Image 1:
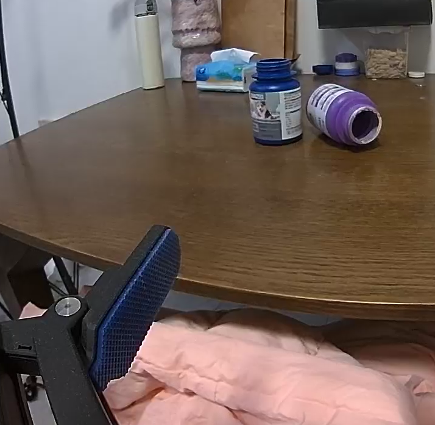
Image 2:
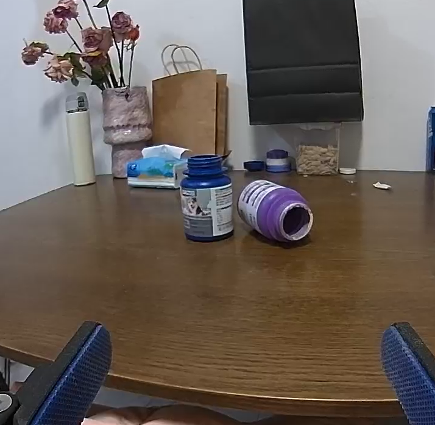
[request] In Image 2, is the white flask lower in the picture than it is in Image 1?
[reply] Yes
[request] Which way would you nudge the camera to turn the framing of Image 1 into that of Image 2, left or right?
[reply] Right
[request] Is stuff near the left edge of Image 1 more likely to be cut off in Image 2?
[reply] Yes
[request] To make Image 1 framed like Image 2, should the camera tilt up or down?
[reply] Up
